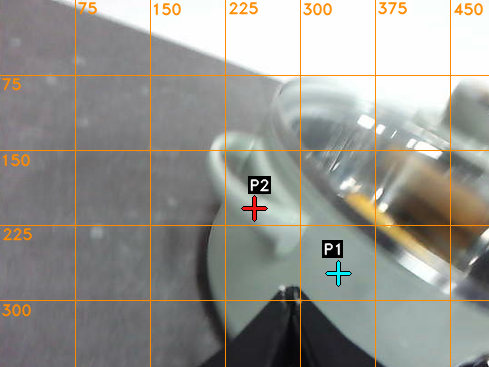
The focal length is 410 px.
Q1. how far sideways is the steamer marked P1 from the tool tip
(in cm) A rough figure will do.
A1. 2 cm to the right or so.

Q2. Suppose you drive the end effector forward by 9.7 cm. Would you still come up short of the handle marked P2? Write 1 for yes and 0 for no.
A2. 0

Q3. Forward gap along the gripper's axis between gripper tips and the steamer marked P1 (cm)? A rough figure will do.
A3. About 6 cm along the axis.

